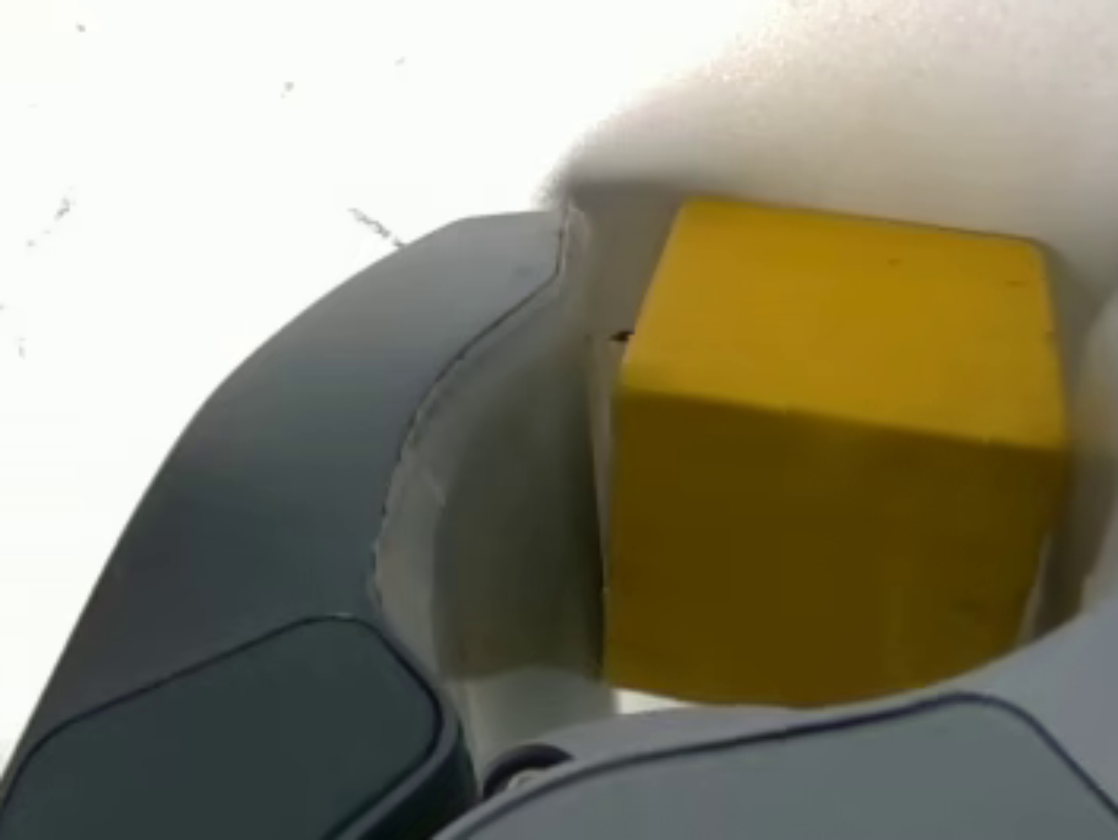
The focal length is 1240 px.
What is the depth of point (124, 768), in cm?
6.9
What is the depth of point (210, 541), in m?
0.083
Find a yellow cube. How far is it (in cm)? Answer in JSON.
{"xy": [835, 459], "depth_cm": 11.1}
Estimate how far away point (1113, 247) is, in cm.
13.4
